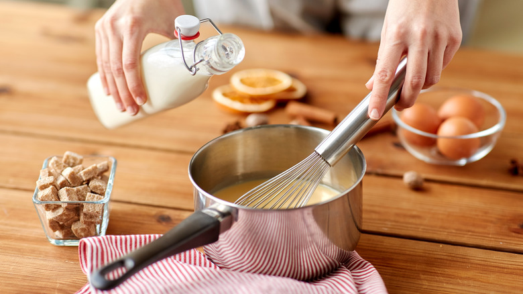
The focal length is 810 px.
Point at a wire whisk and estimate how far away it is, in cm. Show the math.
Position in the image: (320, 159)
Edges: (253, 207), (406, 62)
Size in the image = √((406 - 253)² + (207 - 62)²) = 211 px
Physical size ≈ 19.8 cm
Depth = focal length × physical size / size in the image = 810 × 19.8 / 211 = 76.0 cm
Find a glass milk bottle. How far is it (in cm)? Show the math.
Position in the image: (173, 72)
Edges: (96, 115), (236, 35)
Size in the image = √((236 - 96)² + (115 - 35)²) = 161 px
Physical size ≈ 15.8 cm
Depth = focal length × physical size / size in the image = 810 × 15.8 / 161 = 79.5 cm
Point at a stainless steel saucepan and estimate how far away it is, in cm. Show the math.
Position in the image: (259, 227)
Edges: (92, 274), (361, 185)
Size in the image = √((361 - 92)² + (274 - 185)²) = 283 px
Physical size ≈ 25.0 cm
Depth = focal length × physical size / size in the image = 810 × 25.0 / 283 = 71.6 cm
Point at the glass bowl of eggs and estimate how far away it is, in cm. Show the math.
Position in the image: (450, 126)
Edges: (397, 130), (505, 121)
Size in the image = √((505 - 397)² + (130 - 121)²) = 108 px
Physical size ≈ 12.5 cm
Depth = focal length × physical size / size in the image = 810 × 12.5 / 108 = 93.8 cm
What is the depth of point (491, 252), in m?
0.789
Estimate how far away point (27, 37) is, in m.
1.245
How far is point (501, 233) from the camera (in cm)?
81.5
